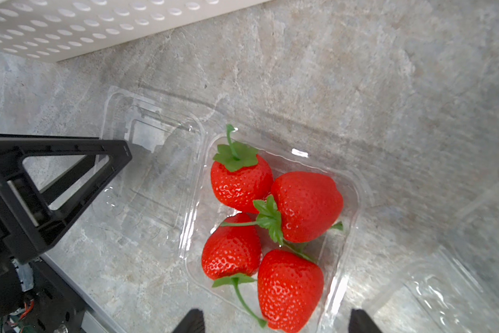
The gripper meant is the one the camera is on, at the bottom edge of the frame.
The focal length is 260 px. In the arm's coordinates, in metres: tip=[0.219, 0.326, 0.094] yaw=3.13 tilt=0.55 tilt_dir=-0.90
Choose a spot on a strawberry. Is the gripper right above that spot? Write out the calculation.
Strawberry: at (291, 279)
Going straight down, the gripper lands at: (319, 263)
Error right in the image ≈ -0.012 m
Error up in the image ≈ -0.004 m
Image right, in the arm's axes = (cos(yaw), sin(yaw)) = (cos(3.13), sin(3.13)) = (-1.000, 0.012)
Image up, in the arm's axes = (-sin(yaw), cos(yaw)) = (-0.012, -1.000)
Move = error right * image right + error up * image up = -0.012 * (-1.000, 0.012) + (-0.004) * (-0.012, -1.000) = (0.012, 0.004) m
Target = tip + move = (0.219, 0.326) + (0.012, 0.004) = (0.231, 0.330) m
Length of the move = sqrt(0.012^2 + 0.004^2) = 0.013 m
Lined up (within 0.02 m)? 0.013 < 0.02, so yes
